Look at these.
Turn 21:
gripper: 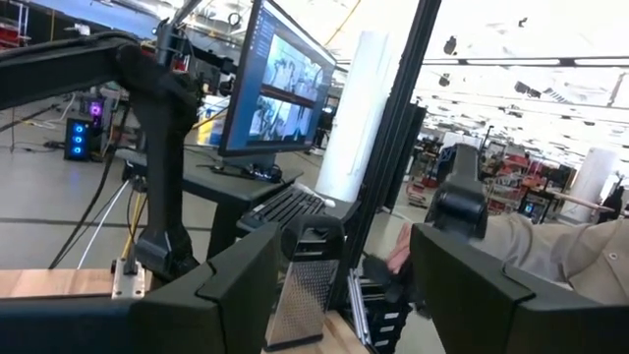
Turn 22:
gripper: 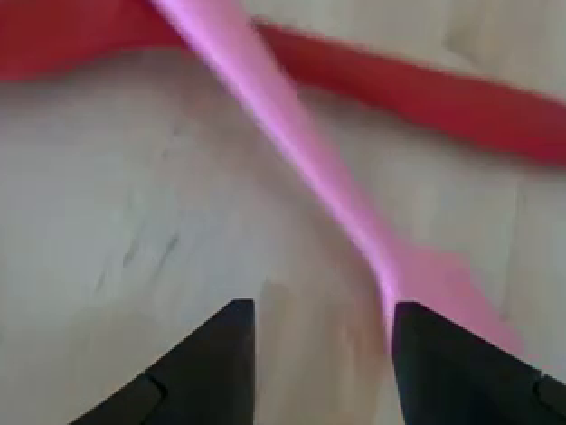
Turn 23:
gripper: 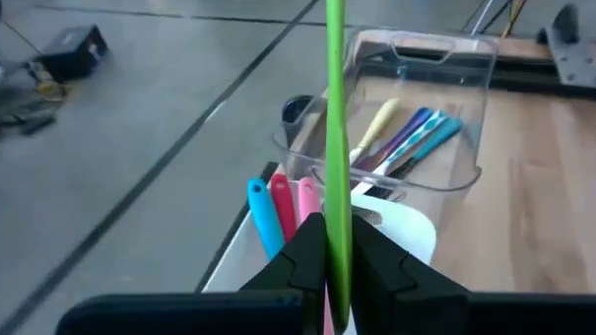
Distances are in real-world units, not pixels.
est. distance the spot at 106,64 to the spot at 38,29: 4.3 ft.
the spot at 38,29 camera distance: 10.7 ft.
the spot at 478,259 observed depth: 0.9 ft.
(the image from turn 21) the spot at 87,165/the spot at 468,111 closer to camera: The spot at 87,165.
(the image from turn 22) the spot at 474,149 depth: 0.6 ft.
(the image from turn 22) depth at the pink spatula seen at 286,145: 0.5 ft.
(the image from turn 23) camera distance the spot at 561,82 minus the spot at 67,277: -2.9 ft.
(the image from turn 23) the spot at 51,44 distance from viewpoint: 8.3 ft.
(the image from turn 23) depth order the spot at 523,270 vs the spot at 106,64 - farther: The spot at 106,64.
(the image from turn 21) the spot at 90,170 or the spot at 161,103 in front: The spot at 161,103.
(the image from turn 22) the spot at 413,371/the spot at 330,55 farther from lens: The spot at 330,55.
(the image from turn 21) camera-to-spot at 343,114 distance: 11.9 ft.
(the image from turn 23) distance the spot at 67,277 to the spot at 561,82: 5.4 ft.
